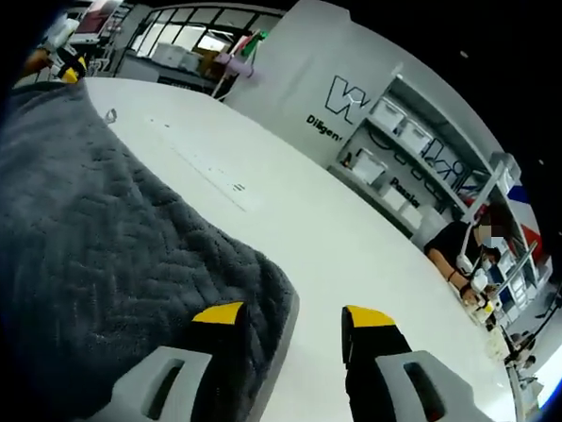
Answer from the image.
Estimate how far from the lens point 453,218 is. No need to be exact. Around 190 cm.
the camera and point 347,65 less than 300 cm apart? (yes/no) Yes.
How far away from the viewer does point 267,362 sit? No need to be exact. Around 10 cm.
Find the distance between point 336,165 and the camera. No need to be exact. Around 176 cm.
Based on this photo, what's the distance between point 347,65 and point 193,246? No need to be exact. Around 269 cm.
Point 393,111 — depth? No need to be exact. Around 144 cm.
